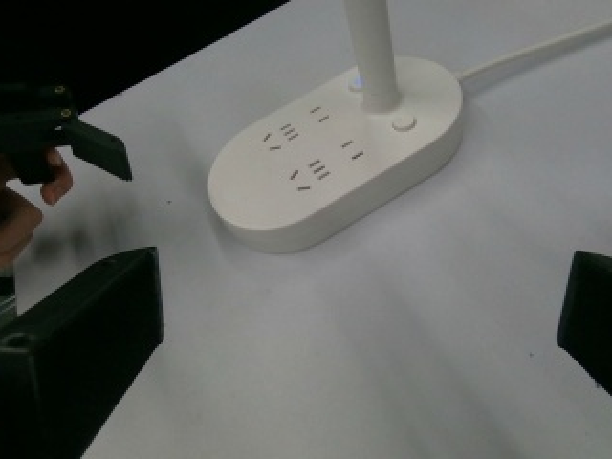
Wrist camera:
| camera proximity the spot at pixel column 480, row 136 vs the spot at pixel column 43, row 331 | the spot at pixel column 43, row 331 |
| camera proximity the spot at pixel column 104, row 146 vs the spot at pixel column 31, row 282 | the spot at pixel column 104, row 146 |
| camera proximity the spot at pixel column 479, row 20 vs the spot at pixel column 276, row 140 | the spot at pixel column 276, row 140 |
